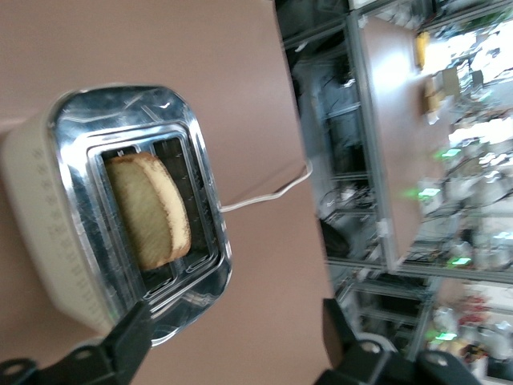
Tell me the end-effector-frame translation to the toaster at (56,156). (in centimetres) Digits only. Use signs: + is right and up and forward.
(-14.5, 8.0, 8.5)
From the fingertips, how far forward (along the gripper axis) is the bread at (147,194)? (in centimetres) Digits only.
10.5
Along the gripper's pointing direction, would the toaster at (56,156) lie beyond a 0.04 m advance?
Yes
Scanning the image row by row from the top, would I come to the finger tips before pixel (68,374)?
Yes
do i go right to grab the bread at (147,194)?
No
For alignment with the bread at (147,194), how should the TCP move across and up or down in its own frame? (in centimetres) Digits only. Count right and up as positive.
(-8.2, 4.7)
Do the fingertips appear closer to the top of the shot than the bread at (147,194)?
No
